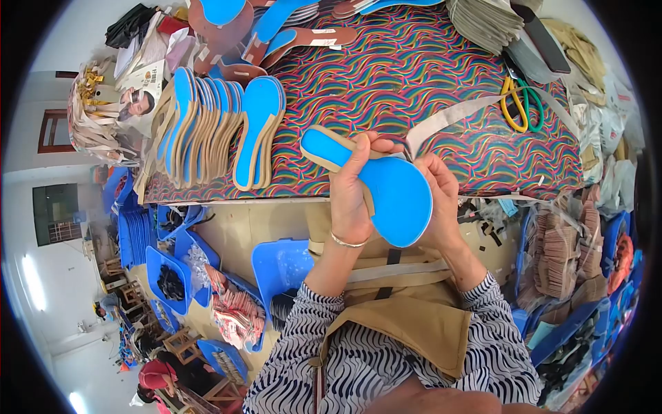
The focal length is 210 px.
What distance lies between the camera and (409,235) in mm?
203

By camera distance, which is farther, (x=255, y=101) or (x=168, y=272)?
(x=168, y=272)

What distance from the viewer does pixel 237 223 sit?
1331 millimetres

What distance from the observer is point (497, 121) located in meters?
0.257

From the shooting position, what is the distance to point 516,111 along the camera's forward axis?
0.236m

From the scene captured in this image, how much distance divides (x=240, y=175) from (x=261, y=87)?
17.2 centimetres

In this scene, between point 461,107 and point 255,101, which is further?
point 255,101

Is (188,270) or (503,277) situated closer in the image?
(503,277)

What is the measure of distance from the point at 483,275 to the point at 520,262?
0.716 meters

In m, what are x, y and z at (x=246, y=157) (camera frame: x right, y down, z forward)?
(-0.158, -0.088, 0.378)

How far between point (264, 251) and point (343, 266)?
0.925 meters

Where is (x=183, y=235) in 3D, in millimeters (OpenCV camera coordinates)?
(-1090, 236, 1311)

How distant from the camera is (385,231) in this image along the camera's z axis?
9.11 inches

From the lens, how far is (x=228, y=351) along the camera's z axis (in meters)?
1.445

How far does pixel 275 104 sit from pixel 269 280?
3.444ft

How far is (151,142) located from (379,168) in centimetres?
72.0

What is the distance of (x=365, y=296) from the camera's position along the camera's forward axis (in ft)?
1.244

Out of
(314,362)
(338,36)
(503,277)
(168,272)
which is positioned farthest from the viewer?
(168,272)

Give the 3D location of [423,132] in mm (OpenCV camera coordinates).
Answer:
(142, -108, 284)

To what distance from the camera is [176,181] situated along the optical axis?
338 millimetres

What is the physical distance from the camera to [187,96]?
10.79 inches

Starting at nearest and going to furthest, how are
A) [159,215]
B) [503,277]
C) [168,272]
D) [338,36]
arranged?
1. [338,36]
2. [503,277]
3. [159,215]
4. [168,272]

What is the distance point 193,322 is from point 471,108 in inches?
107.01
